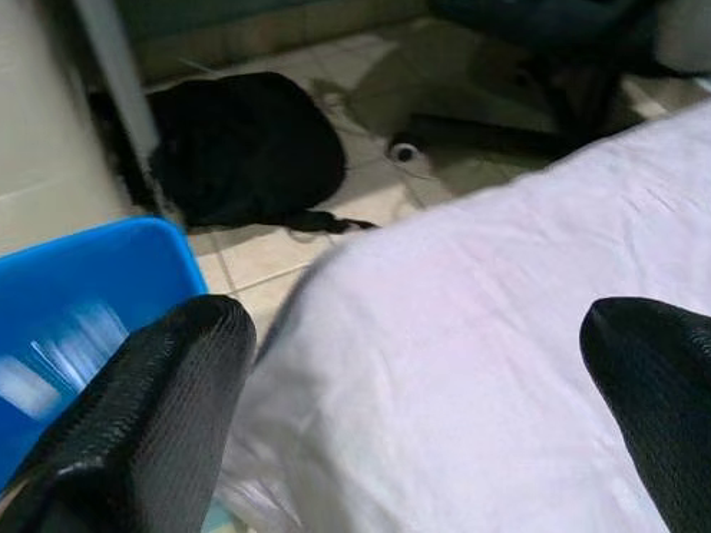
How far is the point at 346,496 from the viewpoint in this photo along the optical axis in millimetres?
296

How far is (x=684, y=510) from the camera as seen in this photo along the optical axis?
0.246ft

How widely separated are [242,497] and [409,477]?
197 mm

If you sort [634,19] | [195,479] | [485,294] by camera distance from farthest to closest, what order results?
[634,19] > [485,294] > [195,479]

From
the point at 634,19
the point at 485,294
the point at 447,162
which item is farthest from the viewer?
the point at 447,162

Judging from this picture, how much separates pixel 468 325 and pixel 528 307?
1.61 inches

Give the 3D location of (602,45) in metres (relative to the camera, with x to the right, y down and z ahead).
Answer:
(0.354, -0.317, 0.819)

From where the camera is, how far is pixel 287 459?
0.38 m

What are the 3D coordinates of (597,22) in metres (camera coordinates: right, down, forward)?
(0.343, -0.346, 0.812)

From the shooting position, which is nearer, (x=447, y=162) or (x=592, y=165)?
(x=592, y=165)

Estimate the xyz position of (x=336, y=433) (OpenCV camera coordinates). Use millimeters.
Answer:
(-10, 89, 310)

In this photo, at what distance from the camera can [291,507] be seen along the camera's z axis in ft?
1.29

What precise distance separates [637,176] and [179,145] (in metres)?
0.77

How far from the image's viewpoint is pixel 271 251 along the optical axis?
1.02m

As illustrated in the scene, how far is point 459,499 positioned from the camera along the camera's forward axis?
284mm

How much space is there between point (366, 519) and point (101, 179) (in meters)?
0.76

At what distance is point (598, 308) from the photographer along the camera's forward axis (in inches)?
3.90

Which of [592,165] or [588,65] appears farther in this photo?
[588,65]

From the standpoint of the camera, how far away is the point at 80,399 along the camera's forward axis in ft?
0.22

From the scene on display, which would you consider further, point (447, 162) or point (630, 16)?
point (447, 162)

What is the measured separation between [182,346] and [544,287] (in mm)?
314

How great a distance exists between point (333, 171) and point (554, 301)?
74.1 centimetres

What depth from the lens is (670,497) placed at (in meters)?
0.08
